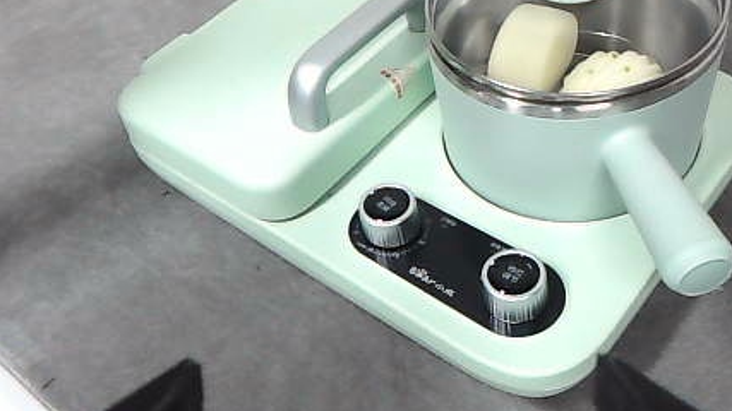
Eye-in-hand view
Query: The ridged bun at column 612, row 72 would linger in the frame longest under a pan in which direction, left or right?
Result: right
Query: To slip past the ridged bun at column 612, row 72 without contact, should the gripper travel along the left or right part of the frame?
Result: left
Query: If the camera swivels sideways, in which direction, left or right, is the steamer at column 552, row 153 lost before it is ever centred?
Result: left
